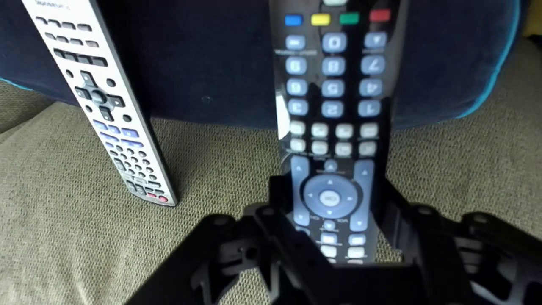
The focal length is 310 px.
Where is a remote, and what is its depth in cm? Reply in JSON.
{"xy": [337, 37], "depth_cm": 11.5}
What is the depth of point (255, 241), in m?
0.12
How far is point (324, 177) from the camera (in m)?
0.14
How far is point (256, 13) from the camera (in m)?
0.17
